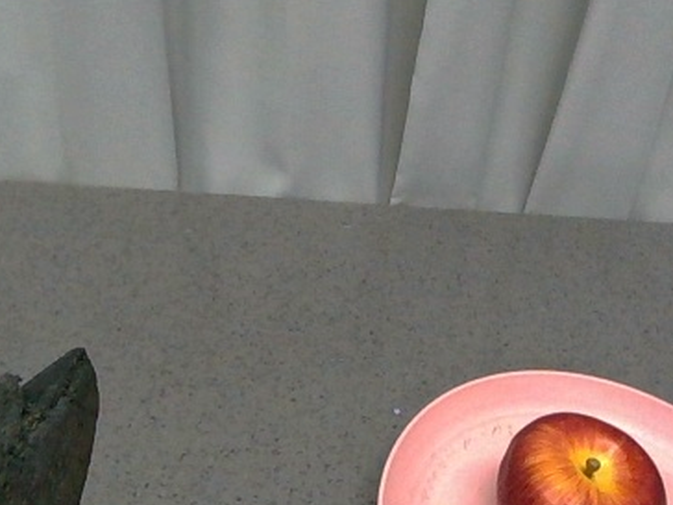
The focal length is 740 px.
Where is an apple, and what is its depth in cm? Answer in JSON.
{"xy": [579, 489], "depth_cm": 34.0}
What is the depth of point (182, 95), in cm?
65.5
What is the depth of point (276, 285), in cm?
58.1
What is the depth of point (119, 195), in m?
0.682
